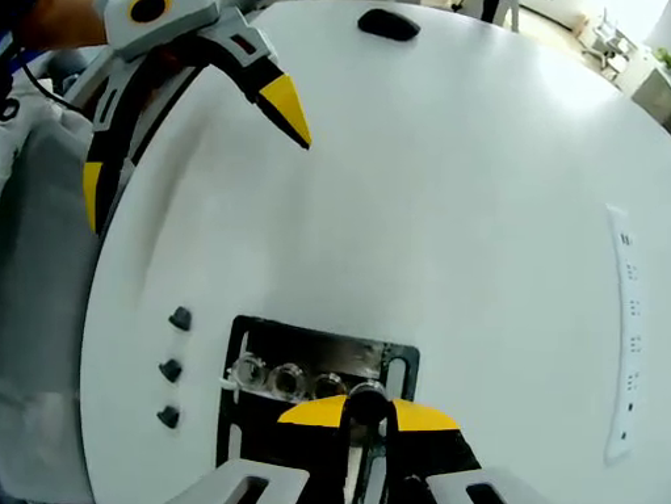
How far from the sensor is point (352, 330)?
0.193 metres

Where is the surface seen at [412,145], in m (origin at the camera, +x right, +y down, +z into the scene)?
(0.072, -0.103, 0.245)

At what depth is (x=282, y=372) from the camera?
0.456 feet

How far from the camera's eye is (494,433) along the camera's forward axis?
157mm

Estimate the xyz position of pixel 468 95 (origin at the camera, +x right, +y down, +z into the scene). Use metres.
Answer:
(0.155, -0.195, 0.273)

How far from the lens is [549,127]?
25.6cm

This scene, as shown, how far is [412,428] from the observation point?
0.239 feet

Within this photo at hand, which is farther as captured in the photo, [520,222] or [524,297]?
[520,222]

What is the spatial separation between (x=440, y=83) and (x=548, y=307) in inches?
11.06

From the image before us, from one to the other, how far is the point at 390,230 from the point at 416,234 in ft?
0.070

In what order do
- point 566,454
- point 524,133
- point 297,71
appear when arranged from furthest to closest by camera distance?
point 297,71 → point 524,133 → point 566,454

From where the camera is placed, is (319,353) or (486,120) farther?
(486,120)

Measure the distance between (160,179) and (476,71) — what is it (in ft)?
1.374

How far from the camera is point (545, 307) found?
0.186m

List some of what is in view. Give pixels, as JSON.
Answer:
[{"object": "dark rubber stopper", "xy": [367, 406]}]

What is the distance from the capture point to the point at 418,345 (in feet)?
0.610

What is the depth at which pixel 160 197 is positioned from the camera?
244mm

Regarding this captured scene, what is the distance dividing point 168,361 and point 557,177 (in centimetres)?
42.0
